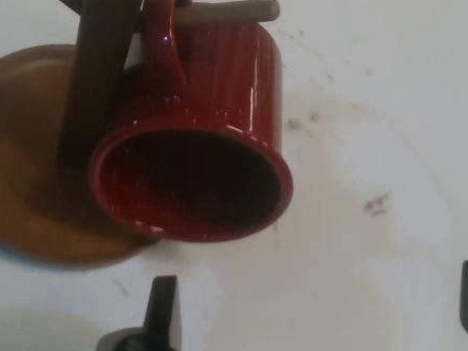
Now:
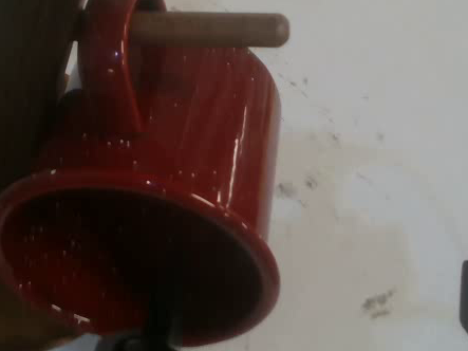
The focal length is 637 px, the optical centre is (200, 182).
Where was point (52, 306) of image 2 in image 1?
[135, 221]
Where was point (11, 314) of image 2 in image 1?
[102, 234]
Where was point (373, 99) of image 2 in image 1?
[360, 42]
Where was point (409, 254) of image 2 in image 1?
[399, 164]
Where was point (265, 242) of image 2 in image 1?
[280, 153]
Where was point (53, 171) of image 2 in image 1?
[135, 121]
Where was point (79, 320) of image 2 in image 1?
[154, 230]
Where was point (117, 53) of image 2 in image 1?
[167, 37]
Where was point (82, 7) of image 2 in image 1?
[140, 10]
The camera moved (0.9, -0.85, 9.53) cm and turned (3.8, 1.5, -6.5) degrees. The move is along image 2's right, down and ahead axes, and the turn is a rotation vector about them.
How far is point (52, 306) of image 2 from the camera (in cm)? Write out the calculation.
Match in image 1: (135, 221)
Lens distortion: small
Without the rotation = (135, 221) rotated by (-3.8, -1.5, 6.5) degrees = (111, 255)
Parallax in x = 111 - 52 = 59 px
Pixels from centre = 111 - 200 = -89 px
Depth = (focal length * move right - pixels from centre * move ahead) / parallax = (637 * 0.9 - (-89) * 9.53) / 59 = (573.3 - (-848.17)) / 59 = 1421.47 / 59 = 24.1 cm
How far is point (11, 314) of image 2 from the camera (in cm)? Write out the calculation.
Match in image 1: (102, 234)
Lens distortion: small
Without the rotation = (102, 234) rotated by (-3.8, -1.5, 6.5) degrees = (76, 265)
Parallax in x = 76 - 11 = 65 px
Pixels from centre = 76 - 200 = -124 px
Depth = (focal length * move right - pixels from centre * move ahead) / parallax = (637 * 0.9 - (-124) * 9.53) / 65 = (573.3 - (-1181.72)) / 65 = 1755.02 / 65 = 27.0 cm
